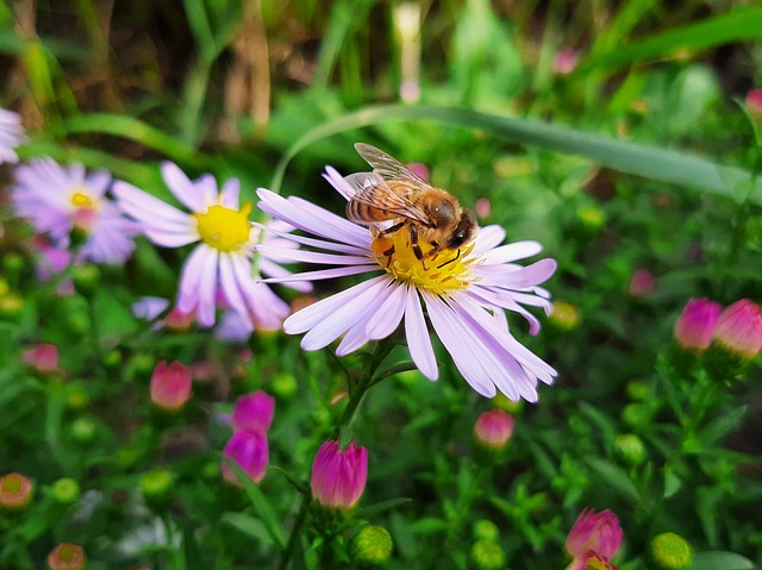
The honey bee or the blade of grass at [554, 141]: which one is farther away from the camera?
The blade of grass is further.

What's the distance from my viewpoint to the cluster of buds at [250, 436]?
About 123 mm from the camera.

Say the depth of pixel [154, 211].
Estimated at 149 mm.

